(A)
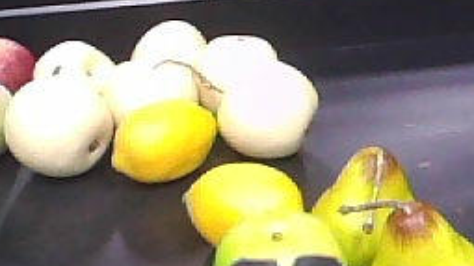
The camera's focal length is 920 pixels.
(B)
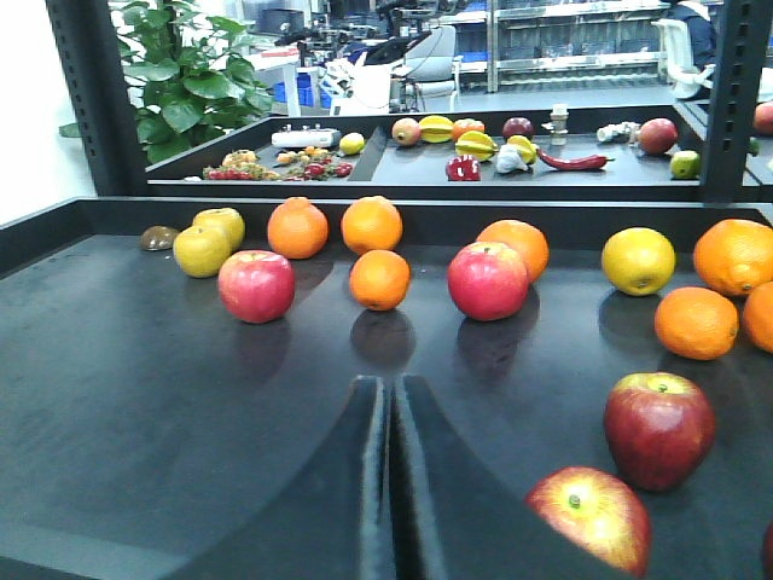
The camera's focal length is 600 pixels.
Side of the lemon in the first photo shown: left.
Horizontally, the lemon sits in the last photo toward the right.
